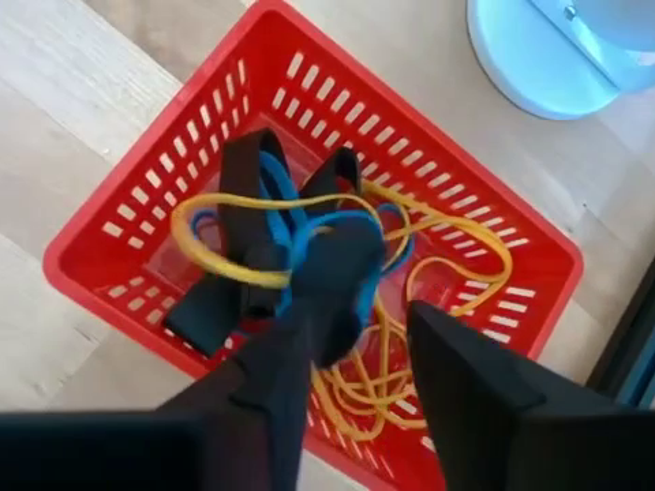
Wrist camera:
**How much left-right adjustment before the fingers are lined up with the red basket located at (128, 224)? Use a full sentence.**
In the left-right direction, the red basket located at (128, 224) is displaced from the claw by 76 mm left.

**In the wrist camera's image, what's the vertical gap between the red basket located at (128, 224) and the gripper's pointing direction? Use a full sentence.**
For the arm to point straight at the red basket located at (128, 224), its up/down shift in the gripper's own frame is 9 mm up.

